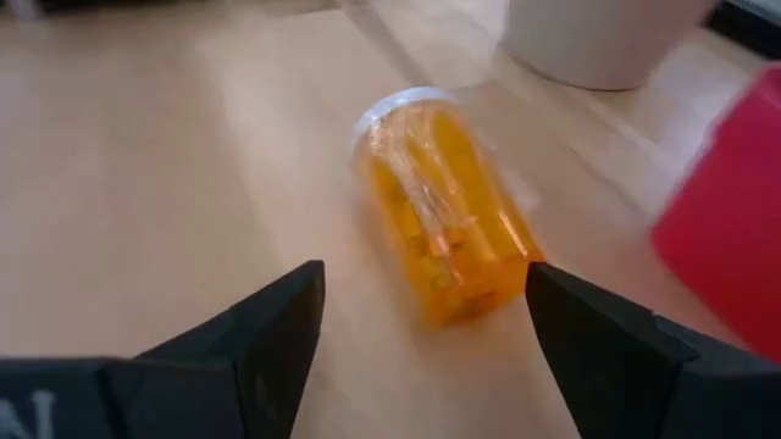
Before approaching the orange bottle at x=446, y=210, the arm must first move 7 millimetres right and 17 millimetres up.
Along where the gripper points, the separation between its tips and the orange bottle at x=446, y=210 is 17 millimetres.
